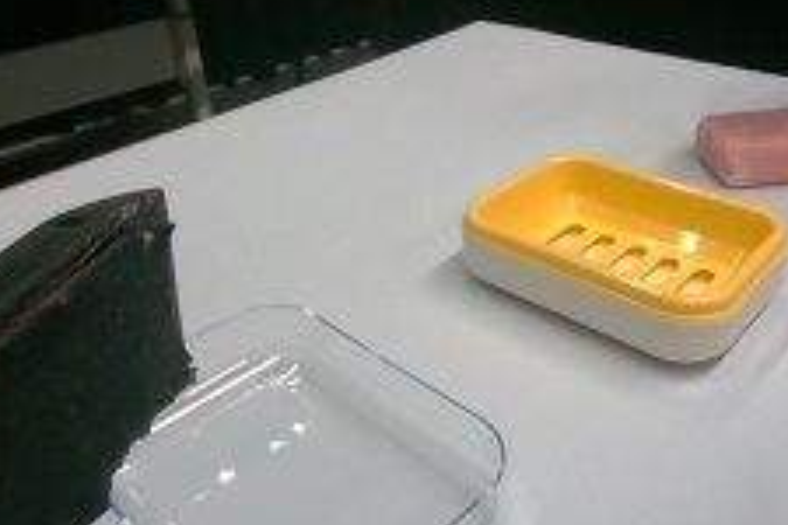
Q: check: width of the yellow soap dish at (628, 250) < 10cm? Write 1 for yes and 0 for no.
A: 0
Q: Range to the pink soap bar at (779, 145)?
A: 43.0cm.
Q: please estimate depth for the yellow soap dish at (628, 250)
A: 36.5cm.
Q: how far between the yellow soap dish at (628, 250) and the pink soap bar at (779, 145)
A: 13.1cm.
